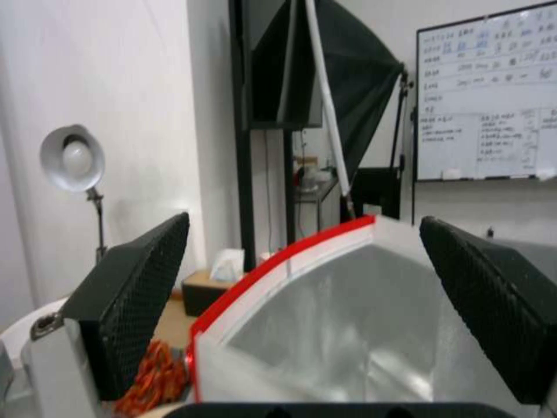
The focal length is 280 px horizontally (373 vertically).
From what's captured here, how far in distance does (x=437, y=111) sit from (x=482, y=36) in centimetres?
45.9

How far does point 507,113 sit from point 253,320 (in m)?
2.48

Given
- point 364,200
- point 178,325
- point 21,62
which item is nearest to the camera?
point 178,325

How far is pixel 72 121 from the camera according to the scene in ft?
3.22

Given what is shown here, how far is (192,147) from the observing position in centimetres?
83.8

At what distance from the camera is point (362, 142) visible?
1.20 m

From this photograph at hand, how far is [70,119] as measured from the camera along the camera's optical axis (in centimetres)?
98.5

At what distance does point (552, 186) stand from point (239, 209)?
8.625 feet

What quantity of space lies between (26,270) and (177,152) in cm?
88.5

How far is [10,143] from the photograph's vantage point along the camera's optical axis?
1.11 meters

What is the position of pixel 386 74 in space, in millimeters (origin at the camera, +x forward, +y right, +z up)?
(1184, 457, 437)

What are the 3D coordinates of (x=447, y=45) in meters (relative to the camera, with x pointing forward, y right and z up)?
(2.029, 1.232, 0.914)

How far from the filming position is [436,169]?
2.19 meters

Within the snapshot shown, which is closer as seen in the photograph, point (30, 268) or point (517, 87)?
point (30, 268)

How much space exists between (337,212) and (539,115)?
1.58 metres

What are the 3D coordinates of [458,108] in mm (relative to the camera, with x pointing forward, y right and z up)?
(2075, 1340, 582)

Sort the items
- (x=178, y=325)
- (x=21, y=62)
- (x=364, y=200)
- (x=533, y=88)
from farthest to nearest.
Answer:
1. (x=364, y=200)
2. (x=533, y=88)
3. (x=21, y=62)
4. (x=178, y=325)

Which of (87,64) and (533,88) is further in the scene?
(533,88)

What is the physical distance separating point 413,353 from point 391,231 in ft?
0.37

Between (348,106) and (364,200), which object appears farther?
(364,200)

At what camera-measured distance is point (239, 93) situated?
0.85 metres

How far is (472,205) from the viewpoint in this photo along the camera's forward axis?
2.42 m

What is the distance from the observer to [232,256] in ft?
2.60
